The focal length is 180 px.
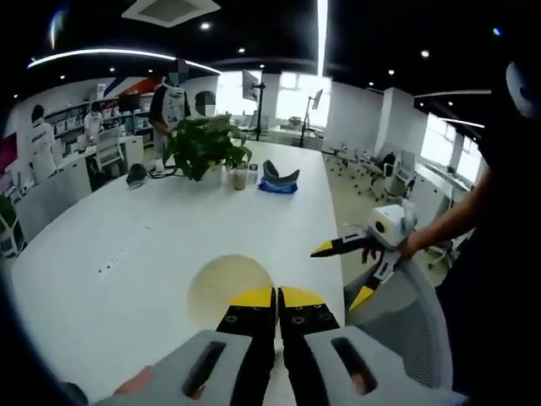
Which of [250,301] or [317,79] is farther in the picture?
[317,79]

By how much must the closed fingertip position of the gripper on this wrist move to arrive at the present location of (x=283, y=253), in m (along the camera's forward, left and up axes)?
(0.354, -0.027, -0.088)

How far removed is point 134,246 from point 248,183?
0.586m

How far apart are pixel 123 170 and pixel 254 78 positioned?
2.474 m

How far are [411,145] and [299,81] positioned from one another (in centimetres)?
369.5

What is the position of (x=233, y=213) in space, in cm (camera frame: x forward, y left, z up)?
(62.1, 14.5, -3.8)

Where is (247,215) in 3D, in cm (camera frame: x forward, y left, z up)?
(62.3, 9.6, -4.4)

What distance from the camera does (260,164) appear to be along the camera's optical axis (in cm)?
116.6

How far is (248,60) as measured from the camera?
3.837 meters

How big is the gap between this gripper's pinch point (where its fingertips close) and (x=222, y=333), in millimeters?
69

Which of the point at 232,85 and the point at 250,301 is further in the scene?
the point at 232,85

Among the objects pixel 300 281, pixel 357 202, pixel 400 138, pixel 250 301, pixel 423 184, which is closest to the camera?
pixel 250 301

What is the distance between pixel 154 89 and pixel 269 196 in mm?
6084

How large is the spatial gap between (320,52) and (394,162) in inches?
102.99

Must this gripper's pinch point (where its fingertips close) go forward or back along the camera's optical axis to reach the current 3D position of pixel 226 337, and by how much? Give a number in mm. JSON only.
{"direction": "back", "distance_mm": 69}

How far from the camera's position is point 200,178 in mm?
728

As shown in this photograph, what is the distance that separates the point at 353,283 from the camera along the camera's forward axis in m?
0.375

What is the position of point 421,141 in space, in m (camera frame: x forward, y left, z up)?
(3.441, -3.999, 1.666)

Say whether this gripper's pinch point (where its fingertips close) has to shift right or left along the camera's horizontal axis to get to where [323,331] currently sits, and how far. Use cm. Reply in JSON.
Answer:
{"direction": "right", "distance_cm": 2.3}

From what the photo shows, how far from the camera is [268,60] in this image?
12.296 feet

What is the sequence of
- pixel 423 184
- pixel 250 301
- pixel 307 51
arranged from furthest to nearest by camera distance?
pixel 307 51, pixel 423 184, pixel 250 301

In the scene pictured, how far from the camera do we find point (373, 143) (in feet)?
15.050

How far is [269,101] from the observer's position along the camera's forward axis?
485.6 centimetres

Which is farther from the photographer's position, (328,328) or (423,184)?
(423,184)

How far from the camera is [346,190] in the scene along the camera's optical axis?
3.030 m

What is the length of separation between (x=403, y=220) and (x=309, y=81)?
560.9 cm

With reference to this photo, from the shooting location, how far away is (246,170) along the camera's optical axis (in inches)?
31.75
